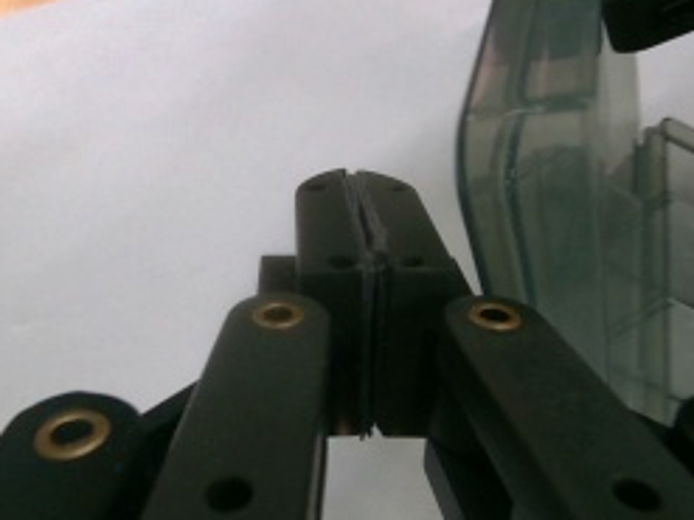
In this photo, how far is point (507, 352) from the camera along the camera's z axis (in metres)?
0.075

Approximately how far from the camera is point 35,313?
17.0 centimetres

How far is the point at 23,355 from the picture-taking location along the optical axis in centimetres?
16.2

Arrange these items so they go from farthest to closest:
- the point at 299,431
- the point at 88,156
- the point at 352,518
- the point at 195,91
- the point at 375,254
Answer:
1. the point at 195,91
2. the point at 88,156
3. the point at 352,518
4. the point at 375,254
5. the point at 299,431

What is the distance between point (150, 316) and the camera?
0.594 feet

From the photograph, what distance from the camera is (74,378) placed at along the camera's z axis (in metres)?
0.164

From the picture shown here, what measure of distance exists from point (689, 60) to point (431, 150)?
0.218 metres

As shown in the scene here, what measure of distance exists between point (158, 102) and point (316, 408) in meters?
0.193

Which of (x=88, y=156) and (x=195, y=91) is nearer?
(x=88, y=156)

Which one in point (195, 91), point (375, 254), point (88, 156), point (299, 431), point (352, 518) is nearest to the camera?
point (299, 431)

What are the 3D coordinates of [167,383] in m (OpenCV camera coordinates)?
(-0.052, 0.035, 0.171)

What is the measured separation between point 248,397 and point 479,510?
1.35 inches

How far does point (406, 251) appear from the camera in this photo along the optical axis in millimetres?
94

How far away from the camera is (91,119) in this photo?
0.215 m

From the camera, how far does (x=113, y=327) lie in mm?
175

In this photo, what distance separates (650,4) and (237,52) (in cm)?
15.7

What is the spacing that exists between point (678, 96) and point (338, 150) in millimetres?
219

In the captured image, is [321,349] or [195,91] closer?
[321,349]

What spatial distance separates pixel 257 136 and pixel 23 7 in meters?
0.106

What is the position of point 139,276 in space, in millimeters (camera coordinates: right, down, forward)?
(-65, 5, 187)

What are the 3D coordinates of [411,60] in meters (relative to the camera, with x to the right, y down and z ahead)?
(0.030, -0.094, 0.293)

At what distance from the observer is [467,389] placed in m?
0.074

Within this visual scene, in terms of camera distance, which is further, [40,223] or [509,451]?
[40,223]
